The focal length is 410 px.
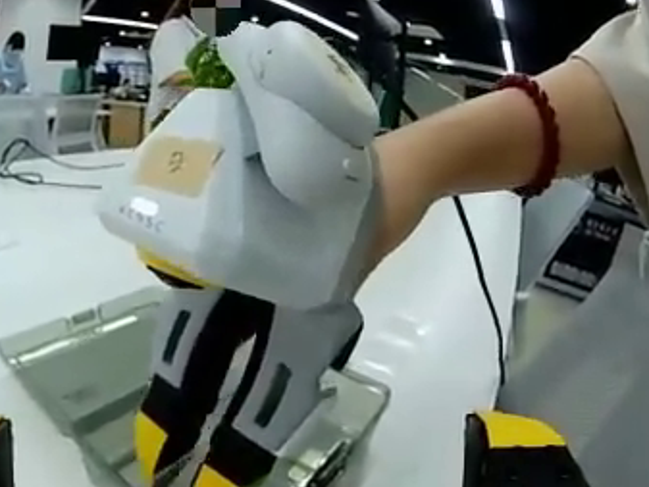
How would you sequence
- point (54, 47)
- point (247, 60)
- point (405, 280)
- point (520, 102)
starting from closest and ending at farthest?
point (247, 60)
point (520, 102)
point (405, 280)
point (54, 47)

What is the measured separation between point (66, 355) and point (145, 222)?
8.39 inches

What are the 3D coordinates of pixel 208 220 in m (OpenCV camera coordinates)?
(-0.026, -0.005, 0.091)

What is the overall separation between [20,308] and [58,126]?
2.738 meters

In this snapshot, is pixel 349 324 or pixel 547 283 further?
pixel 547 283

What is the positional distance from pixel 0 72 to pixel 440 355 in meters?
3.852

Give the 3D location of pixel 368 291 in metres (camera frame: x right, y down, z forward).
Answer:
(0.055, 0.058, 0.498)

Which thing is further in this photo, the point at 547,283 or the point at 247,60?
the point at 547,283

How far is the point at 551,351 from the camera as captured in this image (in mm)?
314

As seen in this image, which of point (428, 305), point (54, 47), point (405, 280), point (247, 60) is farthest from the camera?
point (54, 47)

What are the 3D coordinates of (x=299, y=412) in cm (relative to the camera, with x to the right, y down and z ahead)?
(-0.7, 6.2, 14.0)

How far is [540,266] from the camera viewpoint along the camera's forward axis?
1183mm

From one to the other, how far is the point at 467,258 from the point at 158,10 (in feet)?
18.954

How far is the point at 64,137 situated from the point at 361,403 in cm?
300.8

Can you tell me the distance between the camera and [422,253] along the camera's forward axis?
676 mm

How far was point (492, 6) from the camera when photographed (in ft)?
14.347

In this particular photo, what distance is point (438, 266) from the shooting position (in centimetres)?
62.5

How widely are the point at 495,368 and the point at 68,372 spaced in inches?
15.02

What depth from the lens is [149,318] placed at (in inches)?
12.13

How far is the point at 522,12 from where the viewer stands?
4250mm

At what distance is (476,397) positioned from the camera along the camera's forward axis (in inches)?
12.97

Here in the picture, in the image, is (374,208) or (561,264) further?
(561,264)

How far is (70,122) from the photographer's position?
2.436 m
